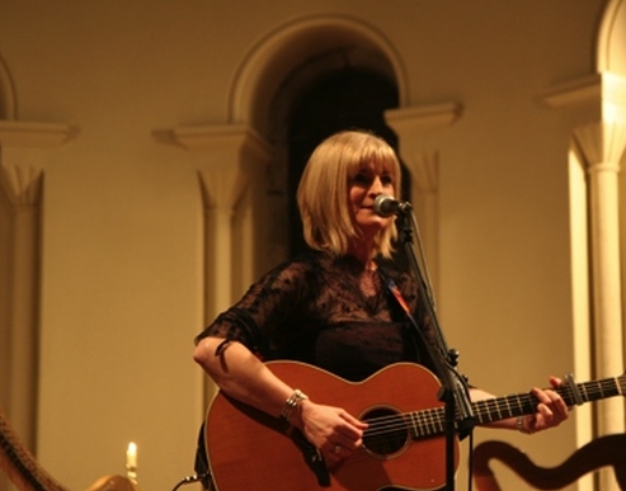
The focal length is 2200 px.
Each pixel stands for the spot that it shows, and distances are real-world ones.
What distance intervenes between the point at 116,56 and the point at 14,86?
1.86ft

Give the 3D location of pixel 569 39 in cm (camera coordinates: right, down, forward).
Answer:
(125, -100, 1071)

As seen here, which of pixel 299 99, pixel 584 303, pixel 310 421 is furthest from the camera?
pixel 299 99

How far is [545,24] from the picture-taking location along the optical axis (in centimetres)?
1086

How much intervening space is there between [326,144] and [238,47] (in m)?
6.13

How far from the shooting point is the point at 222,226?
11706 millimetres

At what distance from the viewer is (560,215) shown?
10.6 metres

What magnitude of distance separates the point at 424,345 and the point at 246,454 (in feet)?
1.77

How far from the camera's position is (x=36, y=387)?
11548mm

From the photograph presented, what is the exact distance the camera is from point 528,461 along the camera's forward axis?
26.1ft

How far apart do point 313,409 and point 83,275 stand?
20.6 ft

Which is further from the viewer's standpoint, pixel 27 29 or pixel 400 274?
pixel 27 29

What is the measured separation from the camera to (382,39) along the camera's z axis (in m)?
11.5

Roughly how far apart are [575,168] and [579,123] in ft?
0.70

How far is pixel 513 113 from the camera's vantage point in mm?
10903

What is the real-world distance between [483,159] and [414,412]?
548 cm

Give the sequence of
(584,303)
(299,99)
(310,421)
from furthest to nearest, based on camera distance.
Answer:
(299,99) → (584,303) → (310,421)

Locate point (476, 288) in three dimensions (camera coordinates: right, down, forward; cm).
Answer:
(81, 21, 1084)

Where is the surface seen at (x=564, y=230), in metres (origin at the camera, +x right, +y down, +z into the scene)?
(1.20, -0.07, 10.53)

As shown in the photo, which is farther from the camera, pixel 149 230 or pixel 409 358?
pixel 149 230

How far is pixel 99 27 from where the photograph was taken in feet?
38.9

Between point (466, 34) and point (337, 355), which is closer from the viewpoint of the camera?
point (337, 355)

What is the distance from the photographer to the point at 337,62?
12441 millimetres
